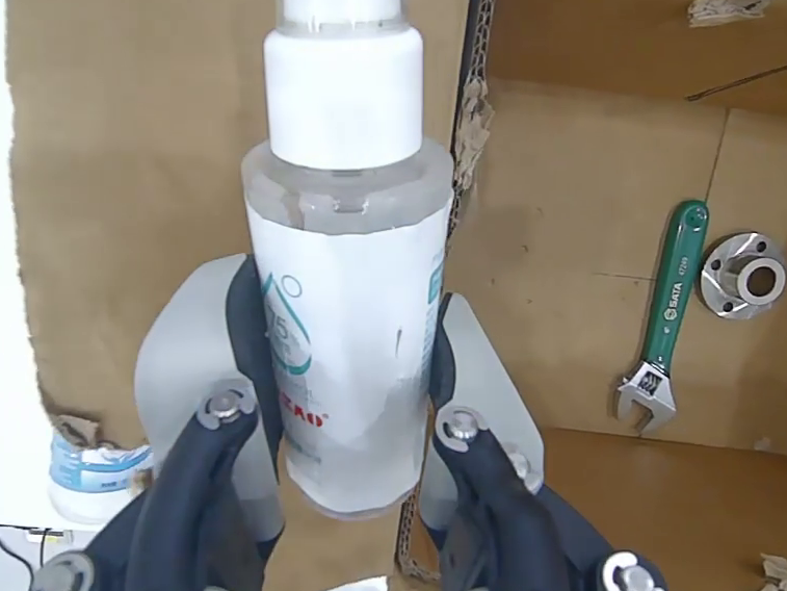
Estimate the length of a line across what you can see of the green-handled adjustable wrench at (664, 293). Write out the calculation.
Physical span ≈ 15.3 cm
Endpoints: (641, 433), (680, 204)
Apparent span = sqrt((680 - 641)^2 + (433 - 204)^2) = 232 px
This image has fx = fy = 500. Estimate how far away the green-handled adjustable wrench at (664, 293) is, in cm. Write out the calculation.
Depth = focal length * physical span / apparent span = 500 * 15.3 / 232 = 33.0 cm
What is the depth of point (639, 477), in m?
0.295
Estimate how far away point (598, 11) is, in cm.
19.0
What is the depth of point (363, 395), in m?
0.105
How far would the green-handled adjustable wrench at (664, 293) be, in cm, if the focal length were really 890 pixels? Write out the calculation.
Depth = focal length * physical span / apparent span = 890 * 15.3 / 232 = 58.7 cm
